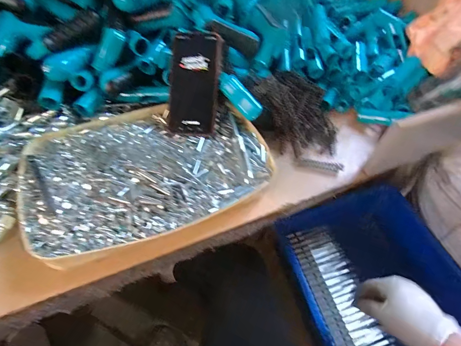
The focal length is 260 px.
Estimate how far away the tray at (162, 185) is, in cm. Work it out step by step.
Edge pixels: (17, 217), (267, 146)
True size ≈ 39.0 cm
Apparent size = √((267 − 17)² + (217 − 146)²) = 260 px
Depth = focal length × true size ÷ apparent size = 260 × 39.0 ÷ 260 = 39.0 cm
